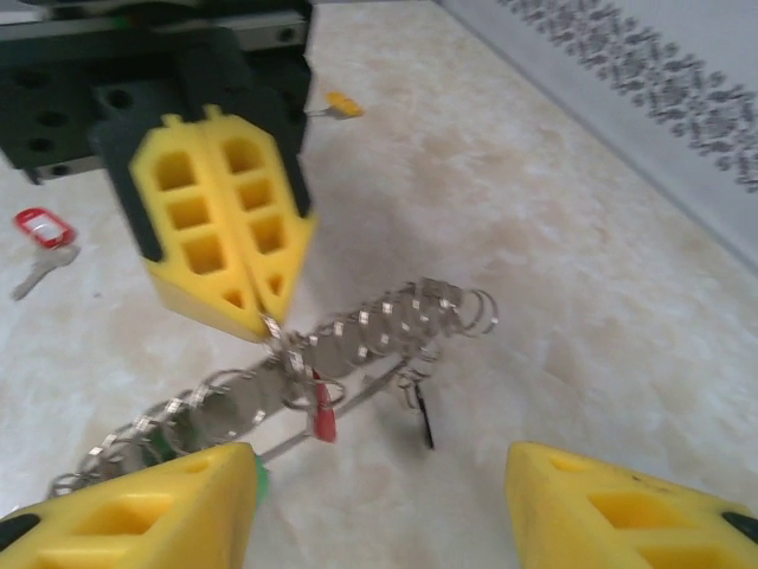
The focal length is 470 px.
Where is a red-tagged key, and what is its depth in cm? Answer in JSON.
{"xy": [43, 225], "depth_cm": 33.5}
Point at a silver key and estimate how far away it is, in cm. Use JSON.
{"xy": [56, 257], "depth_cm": 32.1}
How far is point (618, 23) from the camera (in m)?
0.53
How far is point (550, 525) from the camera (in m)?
0.07
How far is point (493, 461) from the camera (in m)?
0.28
